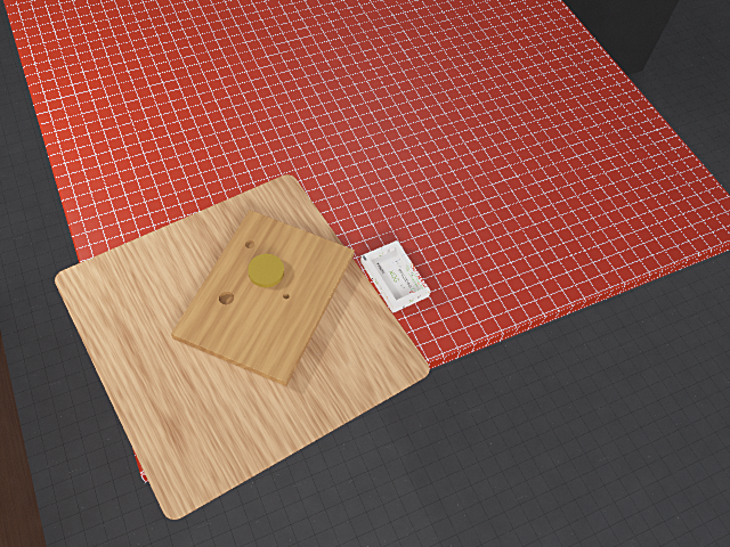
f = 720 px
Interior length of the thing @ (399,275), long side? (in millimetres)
about 70 millimeters
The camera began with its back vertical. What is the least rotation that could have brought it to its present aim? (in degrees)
about 58°
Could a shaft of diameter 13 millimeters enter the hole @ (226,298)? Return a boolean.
true
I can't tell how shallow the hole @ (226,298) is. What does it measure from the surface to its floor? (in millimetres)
about 6 millimeters
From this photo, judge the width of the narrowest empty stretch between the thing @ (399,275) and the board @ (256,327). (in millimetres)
about 12 millimeters
